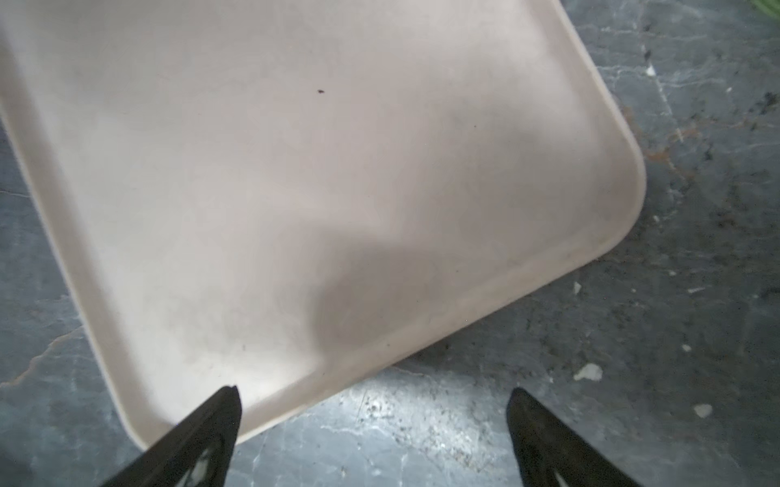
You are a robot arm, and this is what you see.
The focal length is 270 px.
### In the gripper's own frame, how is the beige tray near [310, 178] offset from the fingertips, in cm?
left 3.5, then up 5.3, then forward 7.9

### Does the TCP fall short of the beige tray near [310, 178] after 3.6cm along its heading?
Yes

